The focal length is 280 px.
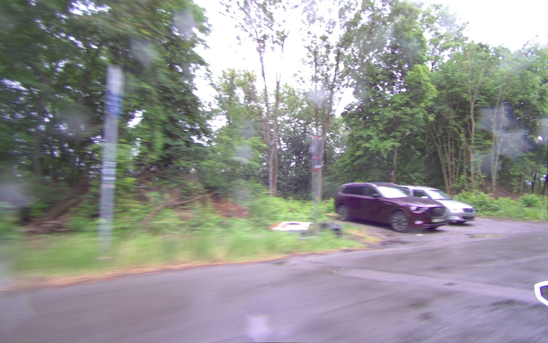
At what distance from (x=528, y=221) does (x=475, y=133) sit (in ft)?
44.9

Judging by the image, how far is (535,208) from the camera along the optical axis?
14.9m

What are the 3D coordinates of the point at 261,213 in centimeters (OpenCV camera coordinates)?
(-52, 138, 1006)

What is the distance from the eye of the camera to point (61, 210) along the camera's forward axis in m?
11.2

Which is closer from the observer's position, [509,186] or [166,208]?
[166,208]

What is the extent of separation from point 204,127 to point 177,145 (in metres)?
2.45

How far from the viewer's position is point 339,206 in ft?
42.7

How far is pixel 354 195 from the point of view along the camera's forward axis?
12.1m

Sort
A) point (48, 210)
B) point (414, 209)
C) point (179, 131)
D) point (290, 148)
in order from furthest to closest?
1. point (290, 148)
2. point (179, 131)
3. point (48, 210)
4. point (414, 209)

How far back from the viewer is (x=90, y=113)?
56.9ft

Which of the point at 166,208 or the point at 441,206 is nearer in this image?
the point at 166,208

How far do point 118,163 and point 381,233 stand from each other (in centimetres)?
905

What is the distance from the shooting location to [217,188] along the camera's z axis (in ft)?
56.5

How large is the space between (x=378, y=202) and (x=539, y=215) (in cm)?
986

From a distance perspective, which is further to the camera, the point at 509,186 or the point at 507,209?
the point at 509,186

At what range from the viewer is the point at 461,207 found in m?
11.6

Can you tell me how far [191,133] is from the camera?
1691 centimetres

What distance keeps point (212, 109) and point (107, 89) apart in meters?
12.7

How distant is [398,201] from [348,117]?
17214 mm

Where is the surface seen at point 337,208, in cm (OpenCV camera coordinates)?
(287, 157, 1317)

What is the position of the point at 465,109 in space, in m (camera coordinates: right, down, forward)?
(17.29, -5.59, 25.62)

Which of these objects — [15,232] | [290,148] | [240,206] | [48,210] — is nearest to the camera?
[15,232]

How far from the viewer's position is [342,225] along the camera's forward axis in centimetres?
1048
